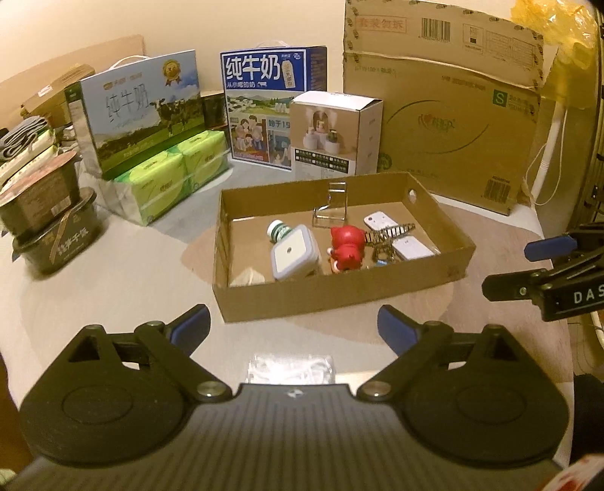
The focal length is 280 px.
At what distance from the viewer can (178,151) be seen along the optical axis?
0.50 m

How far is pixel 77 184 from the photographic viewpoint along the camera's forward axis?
39.5 centimetres

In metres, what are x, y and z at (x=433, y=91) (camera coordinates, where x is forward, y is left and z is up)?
(0.412, -0.251, 0.266)

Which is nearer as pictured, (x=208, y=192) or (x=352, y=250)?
(x=352, y=250)

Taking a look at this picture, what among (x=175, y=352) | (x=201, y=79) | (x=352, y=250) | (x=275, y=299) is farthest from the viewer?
(x=201, y=79)

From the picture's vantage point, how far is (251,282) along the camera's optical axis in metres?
0.30

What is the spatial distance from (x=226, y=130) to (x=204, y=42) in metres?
0.97

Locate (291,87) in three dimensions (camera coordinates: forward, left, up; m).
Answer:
(0.494, 0.006, 0.298)

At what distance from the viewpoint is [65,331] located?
28.5 centimetres

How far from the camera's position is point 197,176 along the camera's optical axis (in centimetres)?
54.7

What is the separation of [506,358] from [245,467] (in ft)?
0.27

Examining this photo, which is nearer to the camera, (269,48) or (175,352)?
(175,352)

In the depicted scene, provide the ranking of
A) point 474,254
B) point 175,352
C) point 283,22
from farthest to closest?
point 283,22 → point 474,254 → point 175,352

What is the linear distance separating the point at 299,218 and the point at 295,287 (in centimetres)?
19.9

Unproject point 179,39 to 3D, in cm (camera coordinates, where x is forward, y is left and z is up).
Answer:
(119.2, 64.8, 112.3)

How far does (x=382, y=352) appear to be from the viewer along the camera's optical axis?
280 millimetres

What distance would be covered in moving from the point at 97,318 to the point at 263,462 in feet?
1.27

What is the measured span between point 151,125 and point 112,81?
129mm

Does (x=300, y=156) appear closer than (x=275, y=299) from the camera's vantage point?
No

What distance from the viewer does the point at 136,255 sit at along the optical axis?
0.41 meters

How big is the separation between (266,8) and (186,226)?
111.9cm

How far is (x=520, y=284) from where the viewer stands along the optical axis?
13.2cm

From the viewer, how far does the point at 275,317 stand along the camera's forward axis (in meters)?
0.32
